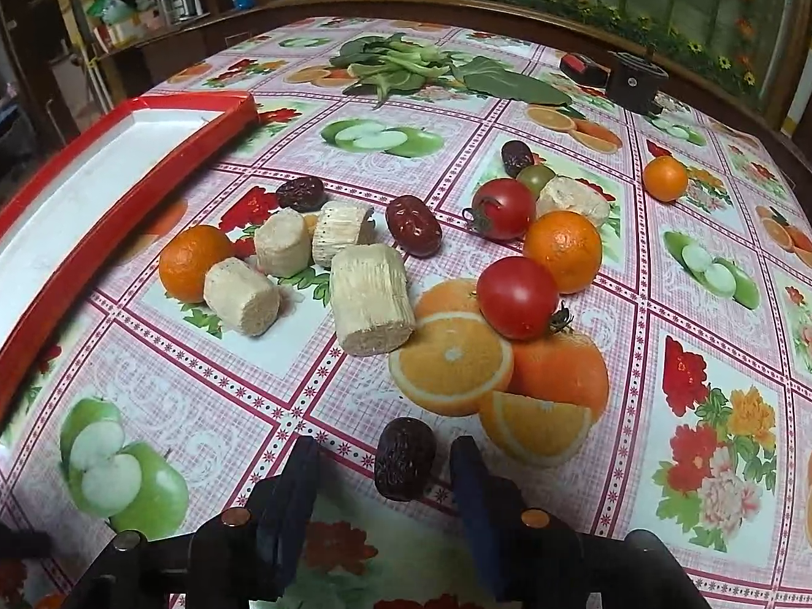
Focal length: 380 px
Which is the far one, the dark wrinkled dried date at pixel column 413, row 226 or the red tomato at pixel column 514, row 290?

the dark wrinkled dried date

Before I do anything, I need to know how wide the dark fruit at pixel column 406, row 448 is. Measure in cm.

1.7 centimetres

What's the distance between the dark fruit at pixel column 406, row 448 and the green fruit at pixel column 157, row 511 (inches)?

3.9 inches

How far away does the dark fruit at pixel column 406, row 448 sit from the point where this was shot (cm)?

11.3 centimetres

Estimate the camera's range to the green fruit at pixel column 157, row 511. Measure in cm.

11.5 centimetres

